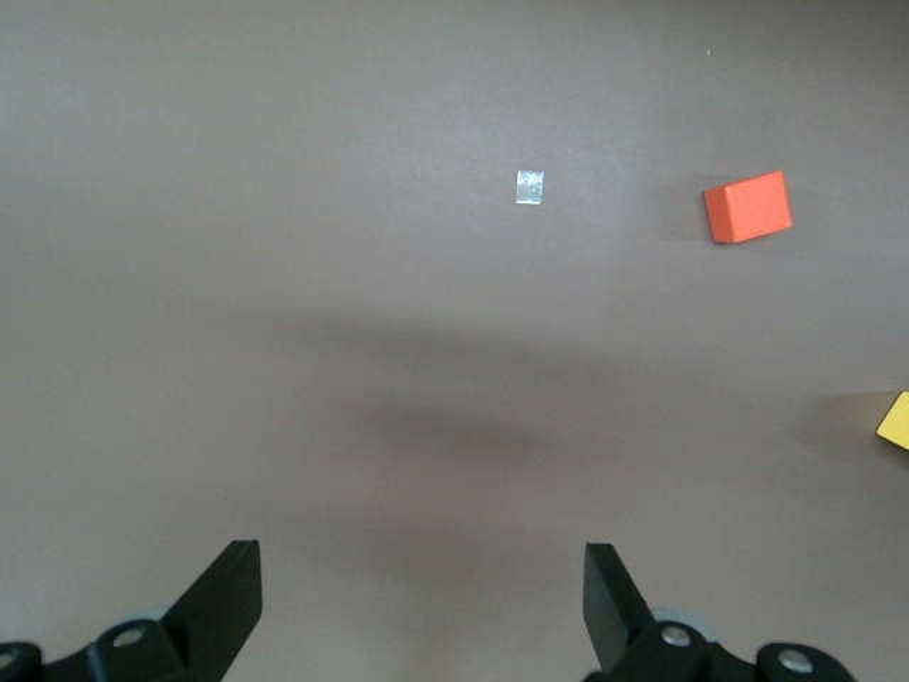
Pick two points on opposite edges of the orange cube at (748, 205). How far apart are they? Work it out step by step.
Actual size: about 5.0 cm
Edges: (741, 179), (756, 236)
Size in the image = sqrt((756 - 741)^2 + (236 - 179)^2) = 59 px
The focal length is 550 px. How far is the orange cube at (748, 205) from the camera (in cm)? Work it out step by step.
Distance from the camera = focal length * actual size / size in the image = 550 * 5.0 / 59 = 46.6 cm
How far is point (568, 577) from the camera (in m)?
0.60
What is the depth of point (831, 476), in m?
0.56
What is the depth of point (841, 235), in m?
0.51
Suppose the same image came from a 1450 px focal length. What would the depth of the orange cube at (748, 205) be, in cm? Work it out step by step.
Distance from the camera = focal length * actual size / size in the image = 1450 * 5.0 / 59 = 122.9 cm
